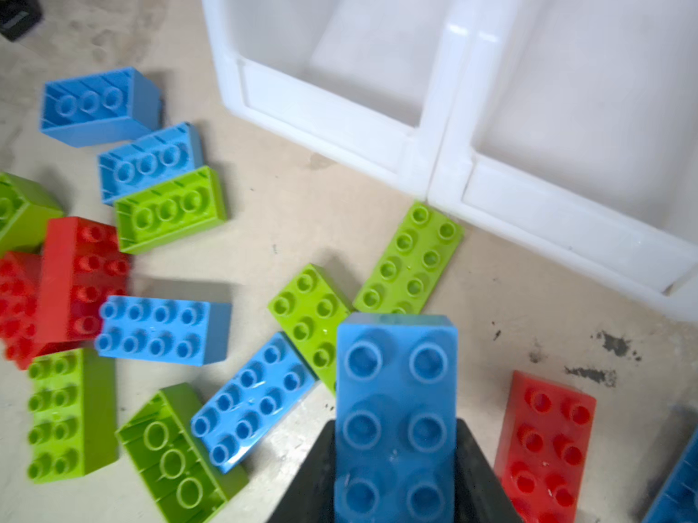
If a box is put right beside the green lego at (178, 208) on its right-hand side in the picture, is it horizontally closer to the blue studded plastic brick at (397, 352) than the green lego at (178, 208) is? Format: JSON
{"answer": "yes"}

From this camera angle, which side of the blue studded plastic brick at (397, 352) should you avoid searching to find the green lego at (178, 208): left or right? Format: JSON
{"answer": "right"}

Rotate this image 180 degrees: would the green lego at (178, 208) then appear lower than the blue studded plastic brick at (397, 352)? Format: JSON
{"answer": "yes"}

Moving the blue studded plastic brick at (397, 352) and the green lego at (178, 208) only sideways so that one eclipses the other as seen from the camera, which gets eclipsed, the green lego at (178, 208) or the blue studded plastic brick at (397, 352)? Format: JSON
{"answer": "the green lego"}

